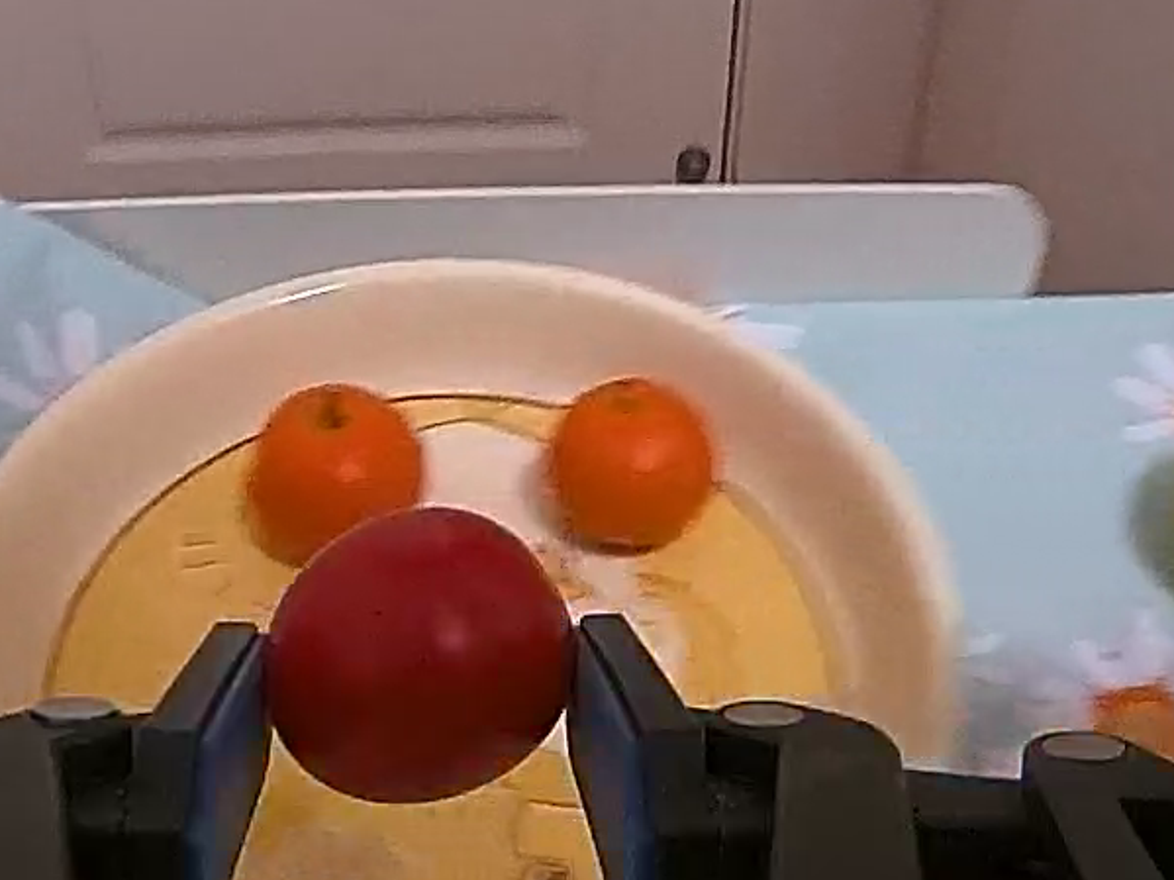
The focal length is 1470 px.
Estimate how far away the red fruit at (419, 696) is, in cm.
15.3
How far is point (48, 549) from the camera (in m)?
0.304
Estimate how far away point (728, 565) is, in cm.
30.9
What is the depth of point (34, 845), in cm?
8.4
